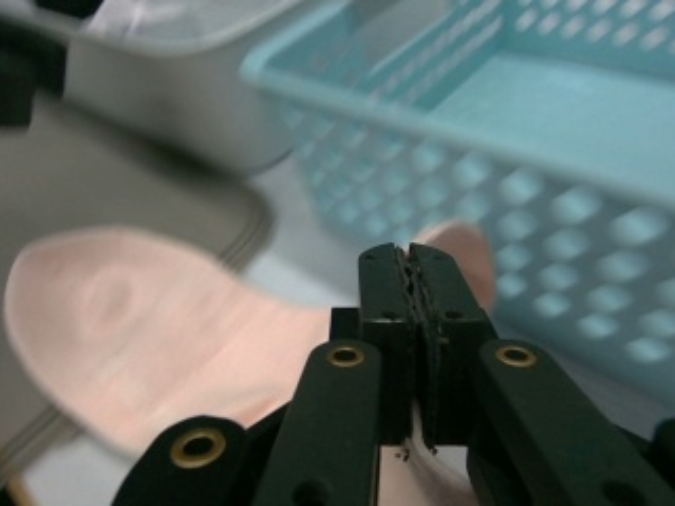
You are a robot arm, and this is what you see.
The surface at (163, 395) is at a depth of 18.0 centimetres.
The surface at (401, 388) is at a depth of 7.7 centimetres.
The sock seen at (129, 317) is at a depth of 19.8 centimetres.
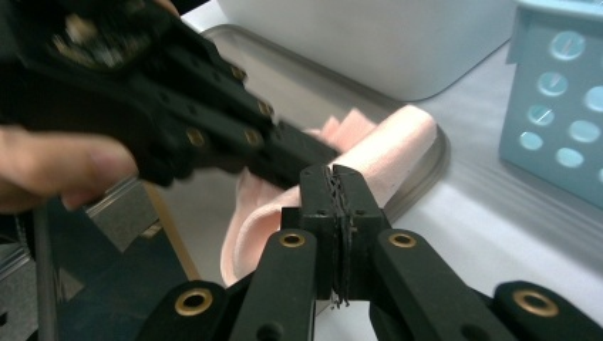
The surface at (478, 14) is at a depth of 16.5 centimetres.
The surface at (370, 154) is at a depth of 10.3 centimetres.
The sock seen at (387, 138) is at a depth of 10.3 centimetres.
